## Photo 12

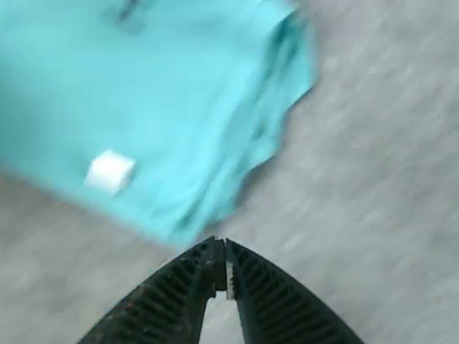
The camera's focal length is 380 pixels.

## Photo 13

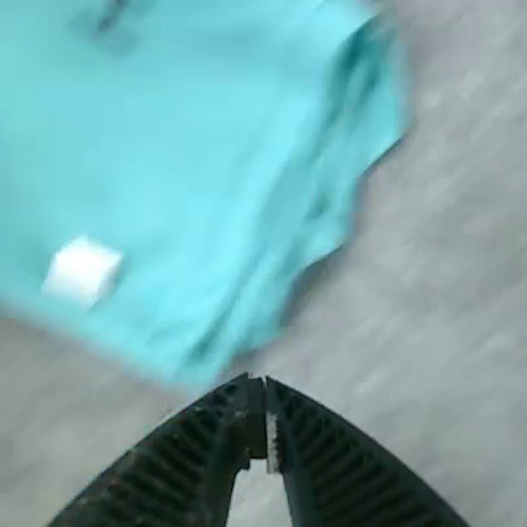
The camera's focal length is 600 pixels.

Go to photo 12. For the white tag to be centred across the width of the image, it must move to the right.
